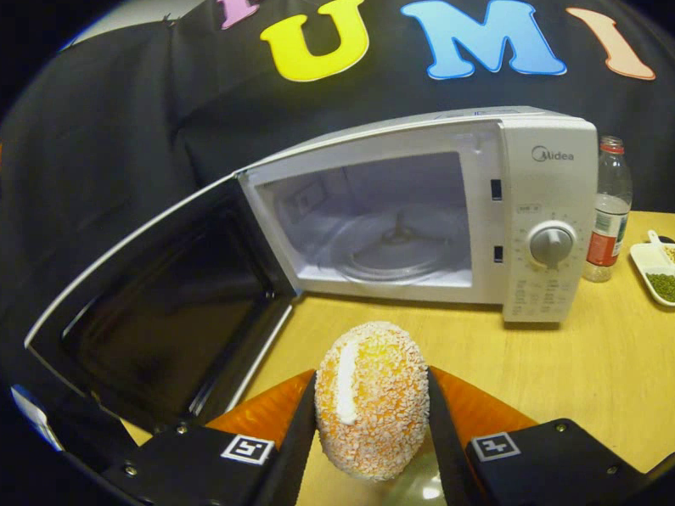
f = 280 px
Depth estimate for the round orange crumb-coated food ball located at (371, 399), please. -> Approximately 99mm.
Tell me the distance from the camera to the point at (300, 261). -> Approximately 394mm.
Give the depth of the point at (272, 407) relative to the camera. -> Approximately 97mm.
